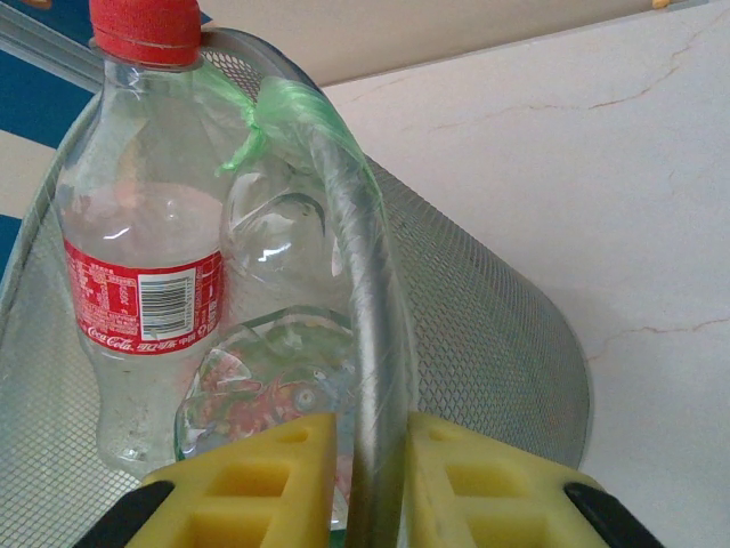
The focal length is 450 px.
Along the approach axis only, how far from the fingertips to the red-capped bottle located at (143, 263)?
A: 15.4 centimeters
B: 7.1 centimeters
B
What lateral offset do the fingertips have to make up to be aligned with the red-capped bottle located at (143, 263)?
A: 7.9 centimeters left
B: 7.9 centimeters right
A
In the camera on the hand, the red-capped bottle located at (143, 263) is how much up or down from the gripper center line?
0.6 centimeters up
